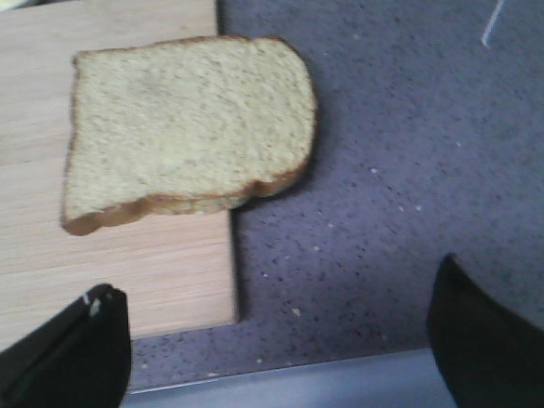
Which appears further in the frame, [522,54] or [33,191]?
[522,54]

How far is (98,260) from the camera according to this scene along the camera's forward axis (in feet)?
0.820

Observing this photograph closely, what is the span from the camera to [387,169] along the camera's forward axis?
27.1 centimetres

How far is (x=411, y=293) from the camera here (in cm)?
24.4

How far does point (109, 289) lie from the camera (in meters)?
0.110

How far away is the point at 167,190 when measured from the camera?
0.242 m

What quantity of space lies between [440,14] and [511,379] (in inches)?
11.39

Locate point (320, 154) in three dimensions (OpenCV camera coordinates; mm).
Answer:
(29, -30, 278)

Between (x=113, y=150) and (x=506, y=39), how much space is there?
0.257 meters

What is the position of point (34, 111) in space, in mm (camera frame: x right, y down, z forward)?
(-151, -59, 290)

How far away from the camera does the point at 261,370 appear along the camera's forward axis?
0.237 m

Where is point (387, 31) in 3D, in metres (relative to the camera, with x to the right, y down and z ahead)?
(0.078, -0.117, 0.309)

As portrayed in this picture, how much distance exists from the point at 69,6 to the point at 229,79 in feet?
0.480

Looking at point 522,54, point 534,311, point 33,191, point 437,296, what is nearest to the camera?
point 437,296

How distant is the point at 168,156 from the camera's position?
0.251 m

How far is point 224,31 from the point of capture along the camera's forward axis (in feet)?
1.059

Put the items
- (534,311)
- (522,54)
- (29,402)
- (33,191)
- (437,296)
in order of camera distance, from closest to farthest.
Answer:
(29,402) < (437,296) < (534,311) < (33,191) < (522,54)

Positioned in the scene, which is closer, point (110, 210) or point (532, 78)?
point (110, 210)

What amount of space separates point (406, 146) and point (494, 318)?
7.78 inches

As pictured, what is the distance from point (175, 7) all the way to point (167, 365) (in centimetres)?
23.1

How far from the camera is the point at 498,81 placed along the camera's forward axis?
28.8 centimetres

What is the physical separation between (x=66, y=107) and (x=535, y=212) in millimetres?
285

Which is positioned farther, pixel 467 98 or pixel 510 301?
pixel 467 98
